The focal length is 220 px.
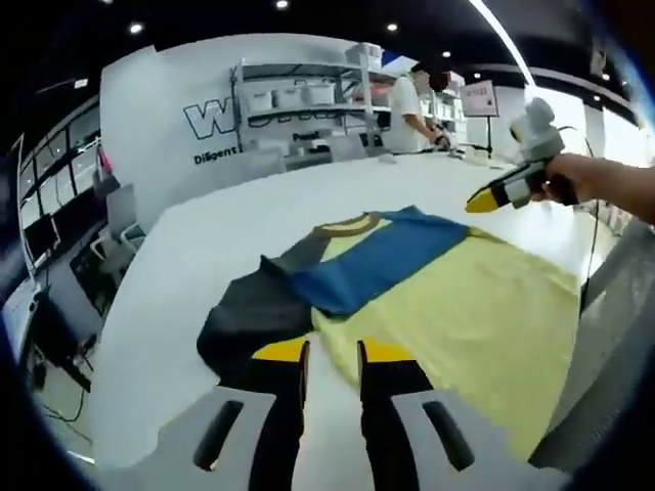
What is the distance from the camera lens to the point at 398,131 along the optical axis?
4.887ft

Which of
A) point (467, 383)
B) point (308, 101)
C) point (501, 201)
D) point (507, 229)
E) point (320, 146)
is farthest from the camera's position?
point (320, 146)

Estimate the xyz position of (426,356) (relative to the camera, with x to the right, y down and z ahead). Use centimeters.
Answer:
(8.4, 10.0, 16.3)

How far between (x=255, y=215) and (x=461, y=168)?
103.1cm

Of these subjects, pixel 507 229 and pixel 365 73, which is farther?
pixel 365 73

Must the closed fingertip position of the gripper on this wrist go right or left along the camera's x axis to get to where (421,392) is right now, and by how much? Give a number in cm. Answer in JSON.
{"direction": "right", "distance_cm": 3.1}

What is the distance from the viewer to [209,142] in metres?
2.05

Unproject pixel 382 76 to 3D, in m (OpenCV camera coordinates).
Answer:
(0.686, -2.346, 2.285)

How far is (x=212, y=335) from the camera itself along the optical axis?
16.4 cm

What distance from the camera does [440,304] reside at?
0.22 metres

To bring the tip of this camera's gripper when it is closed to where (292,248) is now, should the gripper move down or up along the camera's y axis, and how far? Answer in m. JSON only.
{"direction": "up", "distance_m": 0.046}

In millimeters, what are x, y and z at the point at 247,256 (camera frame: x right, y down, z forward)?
(-146, 19, 349)

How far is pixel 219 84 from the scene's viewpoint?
1.81 m

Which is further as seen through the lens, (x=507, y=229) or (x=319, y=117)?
(x=319, y=117)

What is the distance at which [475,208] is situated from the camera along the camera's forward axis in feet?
0.77

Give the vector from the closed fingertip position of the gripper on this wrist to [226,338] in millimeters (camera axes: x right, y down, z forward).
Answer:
(-94, 34, 43)

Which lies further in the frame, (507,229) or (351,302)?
(507,229)

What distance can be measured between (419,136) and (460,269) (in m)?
1.58

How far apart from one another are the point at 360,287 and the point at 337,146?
2.19 metres

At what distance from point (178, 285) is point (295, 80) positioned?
3.04m

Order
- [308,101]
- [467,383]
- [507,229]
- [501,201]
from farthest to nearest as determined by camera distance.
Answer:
1. [308,101]
2. [507,229]
3. [501,201]
4. [467,383]

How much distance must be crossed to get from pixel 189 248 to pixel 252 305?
28.7 cm

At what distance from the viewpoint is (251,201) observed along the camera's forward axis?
65.1 centimetres

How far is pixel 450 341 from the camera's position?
17.2 centimetres

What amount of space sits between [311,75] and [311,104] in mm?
910

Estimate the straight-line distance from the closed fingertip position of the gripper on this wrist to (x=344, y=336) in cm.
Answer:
8.1

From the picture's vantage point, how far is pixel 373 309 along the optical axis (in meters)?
0.22
